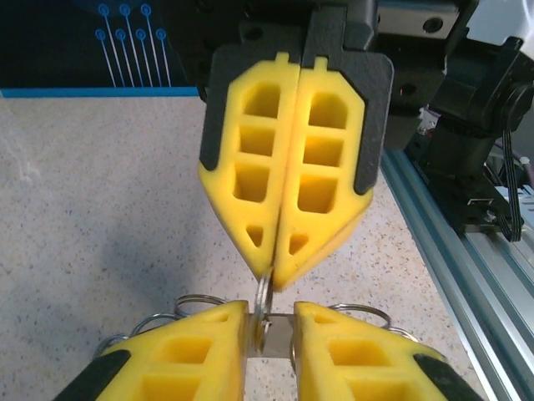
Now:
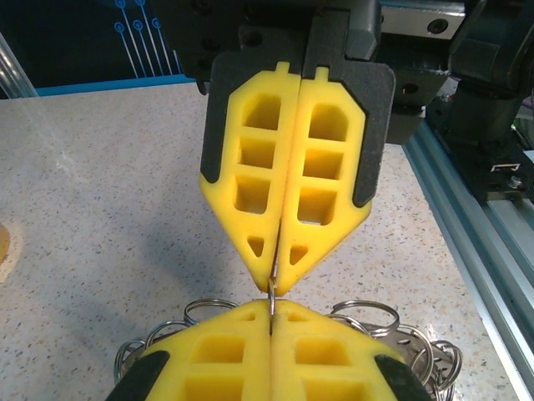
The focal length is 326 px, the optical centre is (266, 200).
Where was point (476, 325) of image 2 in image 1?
[462, 358]
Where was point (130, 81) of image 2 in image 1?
[108, 90]
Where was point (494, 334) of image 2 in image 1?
[479, 367]
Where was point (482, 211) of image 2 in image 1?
[461, 243]
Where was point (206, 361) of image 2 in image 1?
on the gripper
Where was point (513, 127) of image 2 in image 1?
[485, 164]
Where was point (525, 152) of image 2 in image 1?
[496, 188]
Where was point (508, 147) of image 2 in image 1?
[482, 182]
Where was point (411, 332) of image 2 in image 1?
hidden
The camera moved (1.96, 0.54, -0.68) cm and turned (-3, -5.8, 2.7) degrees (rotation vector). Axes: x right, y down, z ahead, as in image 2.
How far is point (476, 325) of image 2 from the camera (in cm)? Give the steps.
Match in image 1: (462, 358)
Lens distortion: small
With the camera's turn undone = (462, 358) rotated by (3, 5.8, -2.7) degrees = (512, 337)
Disparity in x = 512 - 476 = 36 px
Pixels from centre = 512 - 266 = 246 px
Depth = (focal length * move right - pixels from centre * move ahead) / disparity = (326 * 1.96 - 246 * (-0.68)) / 36 = (638.96 - (-167.28)) / 36 = 806.24 / 36 = 22.4 cm
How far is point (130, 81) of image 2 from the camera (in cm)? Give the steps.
Match in image 1: (108, 90)
Lens distortion: small
With the camera's turn undone = (108, 90) rotated by (3, 5.8, -2.7) degrees = (139, 83)
Disparity in x = 139 - 130 = 9 px, too small to triangulate
Estimated depth ≈ 65.8 cm
